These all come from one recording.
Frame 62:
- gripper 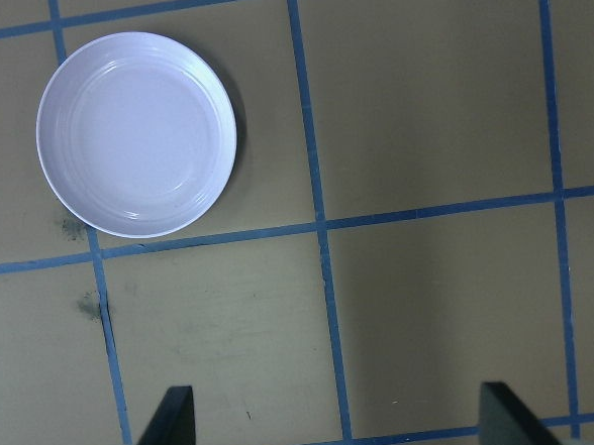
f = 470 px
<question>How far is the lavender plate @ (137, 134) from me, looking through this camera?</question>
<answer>Maybe 18.8 inches.</answer>
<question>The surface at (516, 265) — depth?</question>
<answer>That's 18.7 inches.</answer>
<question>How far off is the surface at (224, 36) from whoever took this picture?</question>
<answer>Its depth is about 18.4 inches.</answer>
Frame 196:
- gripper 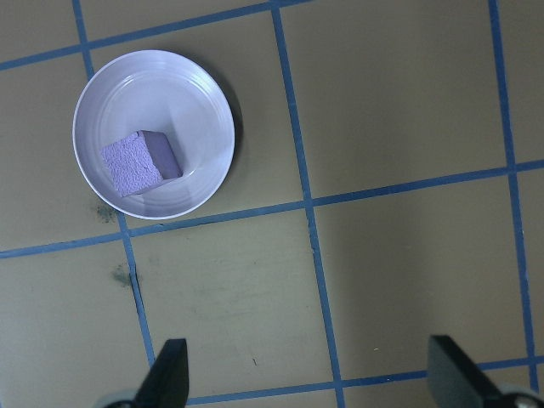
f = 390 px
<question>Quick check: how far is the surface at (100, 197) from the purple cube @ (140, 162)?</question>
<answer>Around 4.8 inches.</answer>
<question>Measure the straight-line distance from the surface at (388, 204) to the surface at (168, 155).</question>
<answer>I get 10.7 inches.</answer>
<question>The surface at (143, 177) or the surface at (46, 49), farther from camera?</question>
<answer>The surface at (46, 49) is farther.</answer>
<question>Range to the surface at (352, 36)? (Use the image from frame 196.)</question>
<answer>The depth is 18.0 inches.</answer>
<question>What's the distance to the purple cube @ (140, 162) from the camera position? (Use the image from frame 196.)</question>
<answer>16.7 inches from the camera.</answer>
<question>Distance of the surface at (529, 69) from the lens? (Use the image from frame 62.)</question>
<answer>18.0 inches or so.</answer>
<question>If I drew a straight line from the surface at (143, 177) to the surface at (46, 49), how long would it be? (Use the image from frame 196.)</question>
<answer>About 9.0 inches apart.</answer>
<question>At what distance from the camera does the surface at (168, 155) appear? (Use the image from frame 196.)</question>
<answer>It's 18.5 inches away.</answer>
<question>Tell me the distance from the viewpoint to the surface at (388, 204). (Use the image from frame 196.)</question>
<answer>18.7 inches from the camera.</answer>
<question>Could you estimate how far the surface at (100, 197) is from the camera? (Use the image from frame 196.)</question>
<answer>I'd estimate 20.0 inches.</answer>
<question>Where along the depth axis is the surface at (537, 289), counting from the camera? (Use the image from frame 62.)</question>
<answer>18.8 inches from the camera.</answer>
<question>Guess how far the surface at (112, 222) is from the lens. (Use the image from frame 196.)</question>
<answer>Around 20.0 inches.</answer>
